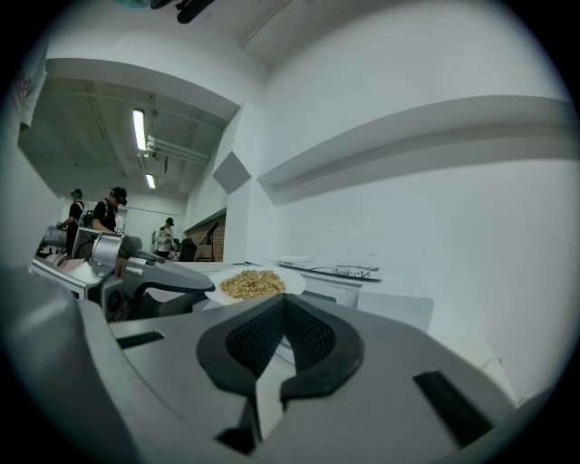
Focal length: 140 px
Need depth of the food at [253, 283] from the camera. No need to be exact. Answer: 0.18 m
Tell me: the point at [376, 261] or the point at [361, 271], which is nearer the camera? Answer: the point at [361, 271]
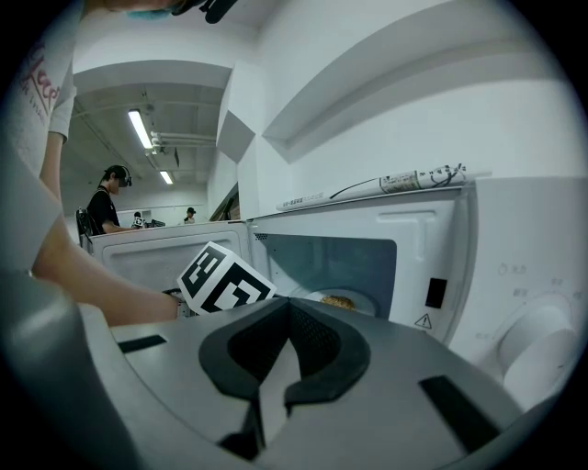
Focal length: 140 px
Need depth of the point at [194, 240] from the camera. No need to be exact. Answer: 0.25 m
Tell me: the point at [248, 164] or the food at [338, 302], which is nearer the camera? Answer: the food at [338, 302]
